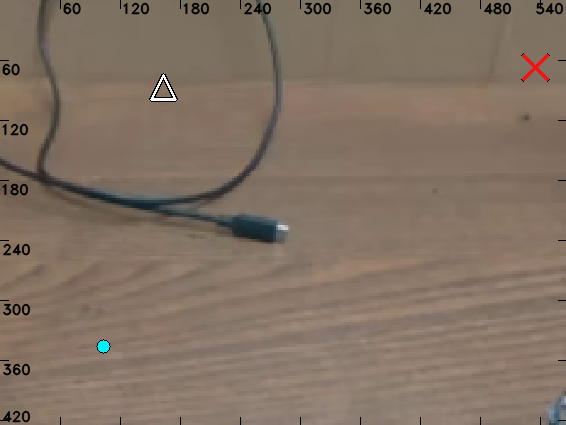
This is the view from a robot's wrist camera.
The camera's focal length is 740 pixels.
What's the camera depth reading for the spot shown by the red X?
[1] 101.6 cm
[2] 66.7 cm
2
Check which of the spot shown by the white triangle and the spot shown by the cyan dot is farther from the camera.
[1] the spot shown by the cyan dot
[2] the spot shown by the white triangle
2
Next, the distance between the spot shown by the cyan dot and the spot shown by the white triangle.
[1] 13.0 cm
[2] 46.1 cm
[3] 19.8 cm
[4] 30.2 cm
4
